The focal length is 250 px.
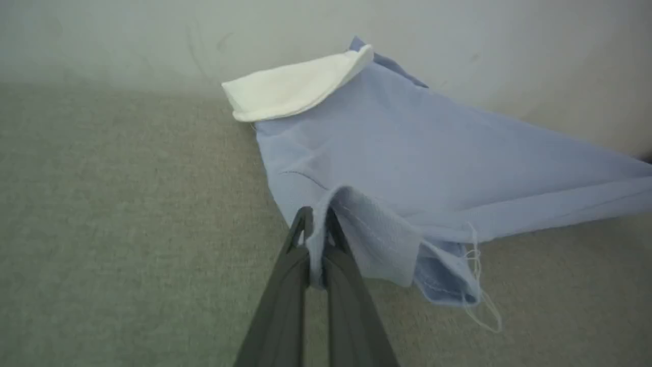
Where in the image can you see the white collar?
(290,89)

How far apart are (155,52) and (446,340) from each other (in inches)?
16.13

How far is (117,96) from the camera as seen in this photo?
21.0 cm

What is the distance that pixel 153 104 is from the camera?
21.4cm

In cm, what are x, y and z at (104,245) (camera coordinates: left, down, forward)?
(12.6, 4.0, 14.0)

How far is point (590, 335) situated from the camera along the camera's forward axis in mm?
178

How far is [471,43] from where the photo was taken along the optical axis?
347 millimetres

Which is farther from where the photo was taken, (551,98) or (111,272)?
(551,98)

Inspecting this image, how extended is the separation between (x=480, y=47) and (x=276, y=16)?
289 mm

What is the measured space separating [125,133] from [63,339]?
5.48 inches

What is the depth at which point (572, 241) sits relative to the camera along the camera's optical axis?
0.768ft

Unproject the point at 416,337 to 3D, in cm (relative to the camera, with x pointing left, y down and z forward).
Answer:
(-5.6, 9.7, 14.9)

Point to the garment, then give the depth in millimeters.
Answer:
(407,153), 229 millimeters

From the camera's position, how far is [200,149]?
19.6cm

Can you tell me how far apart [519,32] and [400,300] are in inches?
16.01

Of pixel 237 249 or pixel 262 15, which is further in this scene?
pixel 262 15

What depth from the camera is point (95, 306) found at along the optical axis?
0.122 metres

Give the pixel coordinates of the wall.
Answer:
(509, 40)

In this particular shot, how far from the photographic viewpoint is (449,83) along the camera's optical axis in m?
0.405

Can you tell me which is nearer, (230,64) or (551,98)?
(230,64)
